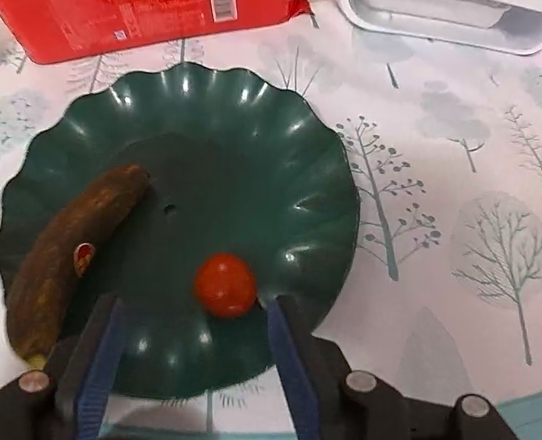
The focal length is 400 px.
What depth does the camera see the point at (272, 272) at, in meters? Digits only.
0.235
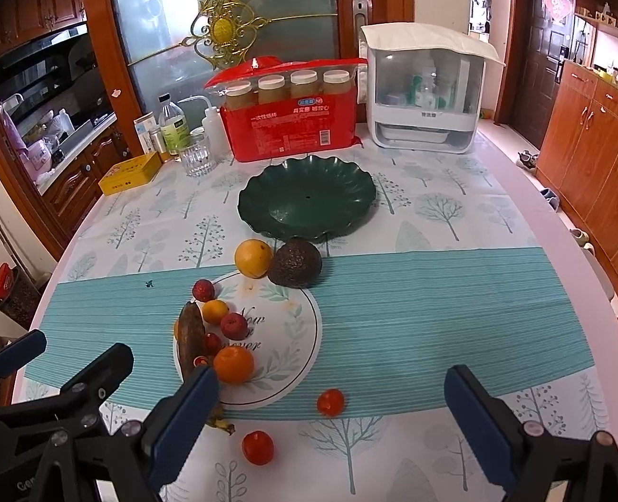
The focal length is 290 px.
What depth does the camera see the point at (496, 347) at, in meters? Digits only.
0.293
